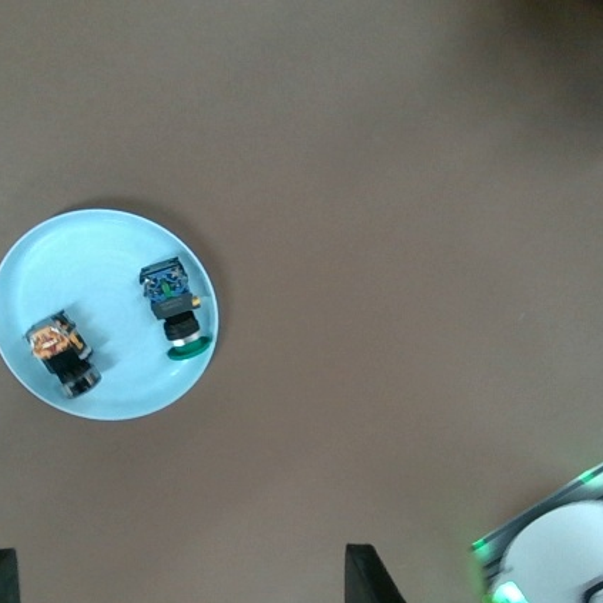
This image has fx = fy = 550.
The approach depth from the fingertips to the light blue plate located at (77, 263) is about 29.3 centimetres.
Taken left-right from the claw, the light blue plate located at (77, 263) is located 10.5 centimetres left.
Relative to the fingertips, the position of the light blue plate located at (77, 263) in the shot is higher.
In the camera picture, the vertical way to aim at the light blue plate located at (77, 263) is up.
